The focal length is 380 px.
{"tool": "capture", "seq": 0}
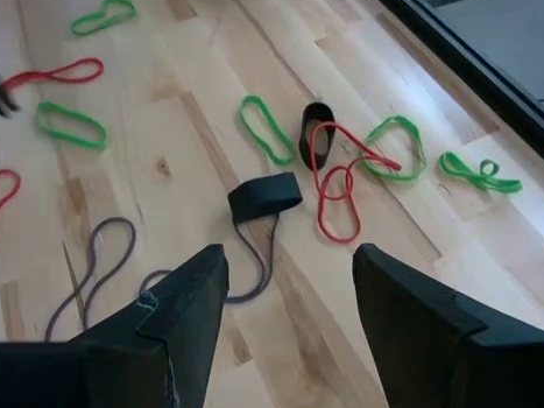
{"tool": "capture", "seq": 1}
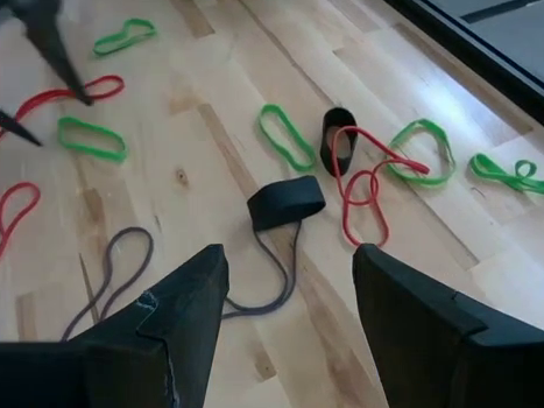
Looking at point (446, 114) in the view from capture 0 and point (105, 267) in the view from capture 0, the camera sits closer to point (105, 267) in the view from capture 0.
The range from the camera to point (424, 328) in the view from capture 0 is 3 inches.
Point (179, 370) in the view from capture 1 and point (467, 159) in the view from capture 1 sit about 11 inches from each other.
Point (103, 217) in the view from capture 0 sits 10 inches from the camera.
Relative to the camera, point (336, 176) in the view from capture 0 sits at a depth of 11 inches.
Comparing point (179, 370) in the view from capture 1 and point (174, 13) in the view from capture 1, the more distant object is point (174, 13) in the view from capture 1.
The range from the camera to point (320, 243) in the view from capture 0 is 10 inches.
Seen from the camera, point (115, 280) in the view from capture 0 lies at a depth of 10 inches.
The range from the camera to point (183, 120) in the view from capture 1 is 12 inches.
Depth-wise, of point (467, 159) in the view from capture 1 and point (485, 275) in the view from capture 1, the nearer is point (485, 275) in the view from capture 1.
